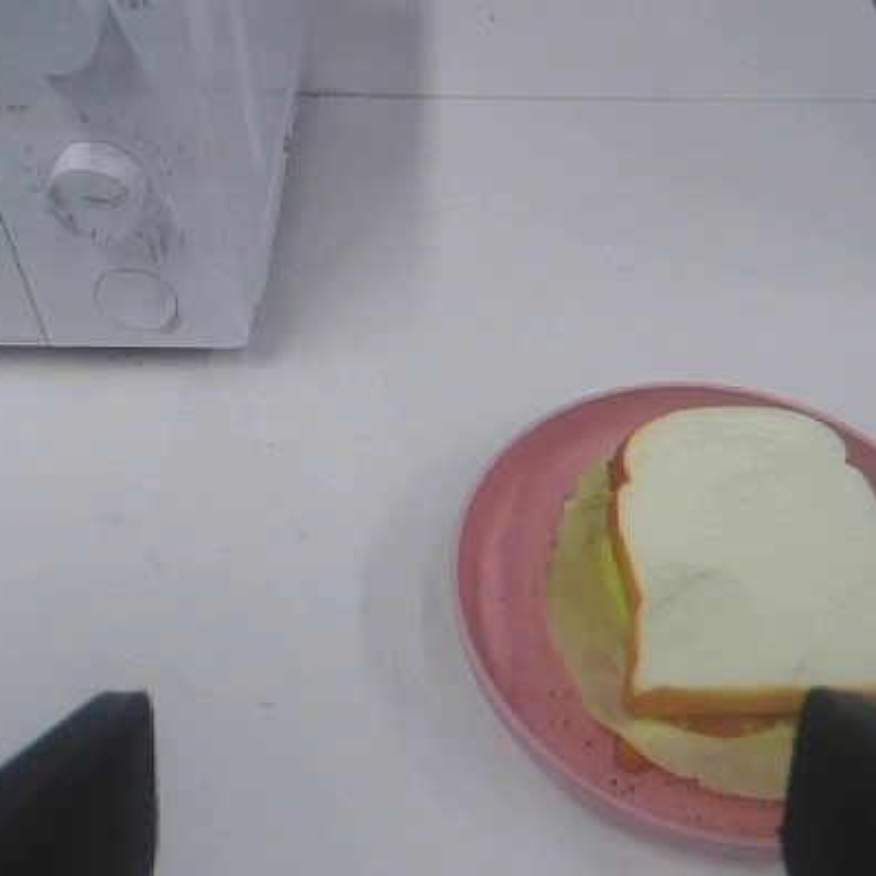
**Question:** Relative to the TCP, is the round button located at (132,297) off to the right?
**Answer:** no

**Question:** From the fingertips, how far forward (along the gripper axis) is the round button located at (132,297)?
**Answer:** The round button located at (132,297): 392 mm.

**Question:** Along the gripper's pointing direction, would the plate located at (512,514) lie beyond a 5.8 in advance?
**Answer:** yes

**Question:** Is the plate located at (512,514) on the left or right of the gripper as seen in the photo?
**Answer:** Right, no doubt.

